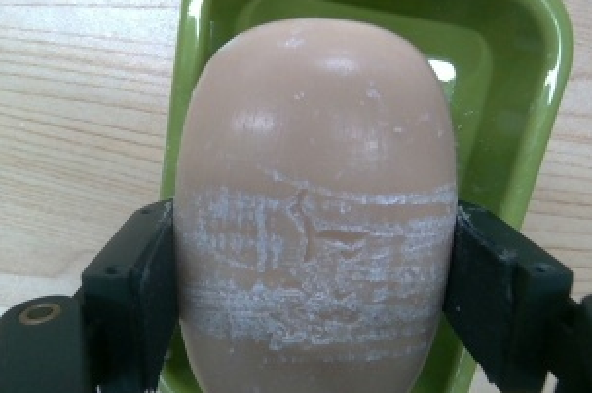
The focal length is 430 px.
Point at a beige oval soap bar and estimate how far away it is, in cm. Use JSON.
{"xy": [316, 181], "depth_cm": 6.8}
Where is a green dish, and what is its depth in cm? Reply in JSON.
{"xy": [489, 28], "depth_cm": 11.5}
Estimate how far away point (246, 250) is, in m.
0.07
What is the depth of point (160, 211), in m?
0.09
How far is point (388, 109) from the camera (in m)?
0.07
